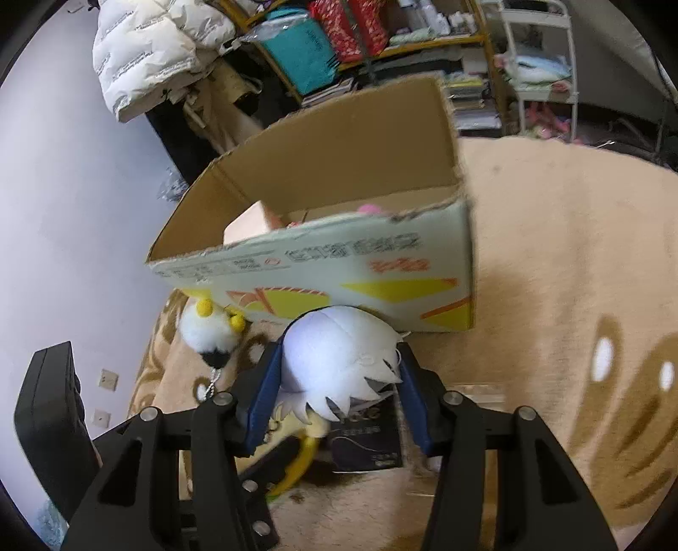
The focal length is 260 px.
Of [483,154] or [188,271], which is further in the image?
[483,154]

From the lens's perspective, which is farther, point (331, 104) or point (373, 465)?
point (331, 104)

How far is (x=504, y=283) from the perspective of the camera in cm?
15.7

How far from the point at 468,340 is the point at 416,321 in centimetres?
4.1

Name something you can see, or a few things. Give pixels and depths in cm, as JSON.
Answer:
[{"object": "cardboard box", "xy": [322, 182], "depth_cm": 24.6}, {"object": "white-haired doll", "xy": [339, 360], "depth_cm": 9.8}]

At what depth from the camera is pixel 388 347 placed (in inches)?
4.19

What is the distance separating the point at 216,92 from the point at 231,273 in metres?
0.934

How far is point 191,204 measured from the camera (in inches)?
8.95

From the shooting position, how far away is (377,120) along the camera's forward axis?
174 millimetres

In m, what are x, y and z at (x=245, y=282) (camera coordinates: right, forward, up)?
(-0.055, 0.150, -0.001)

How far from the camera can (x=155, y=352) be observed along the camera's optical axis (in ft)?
1.104

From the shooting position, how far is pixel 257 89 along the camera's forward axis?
0.775 m

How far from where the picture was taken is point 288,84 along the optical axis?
0.696 m

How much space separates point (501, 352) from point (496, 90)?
868 millimetres

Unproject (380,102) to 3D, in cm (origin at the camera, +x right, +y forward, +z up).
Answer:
(3.2, 16.0, 13.3)

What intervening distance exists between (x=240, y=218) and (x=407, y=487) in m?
0.268

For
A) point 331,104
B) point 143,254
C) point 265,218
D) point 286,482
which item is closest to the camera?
point 286,482

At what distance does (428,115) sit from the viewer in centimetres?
15.9
